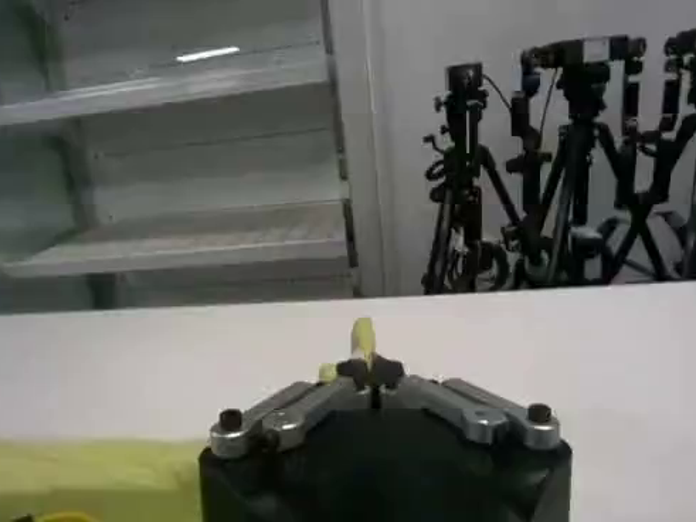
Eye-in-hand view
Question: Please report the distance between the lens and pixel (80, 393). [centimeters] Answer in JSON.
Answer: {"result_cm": 44.4}

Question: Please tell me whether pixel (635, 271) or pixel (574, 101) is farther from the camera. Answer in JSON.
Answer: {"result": "pixel (635, 271)"}

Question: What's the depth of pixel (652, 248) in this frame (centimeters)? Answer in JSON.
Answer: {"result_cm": 108.9}

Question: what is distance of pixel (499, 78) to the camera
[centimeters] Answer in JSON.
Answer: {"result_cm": 139.0}

